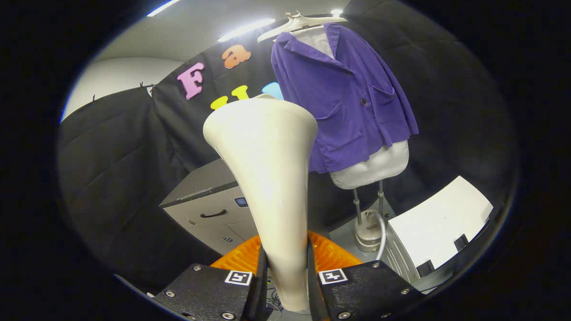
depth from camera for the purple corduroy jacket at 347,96 roughly 0.385 m
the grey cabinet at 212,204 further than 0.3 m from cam yes
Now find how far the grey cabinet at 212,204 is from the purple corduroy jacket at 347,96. roughly 0.534 m
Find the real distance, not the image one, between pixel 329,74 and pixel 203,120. roughly 0.899 m
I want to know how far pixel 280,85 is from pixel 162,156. roughly 1.007 m
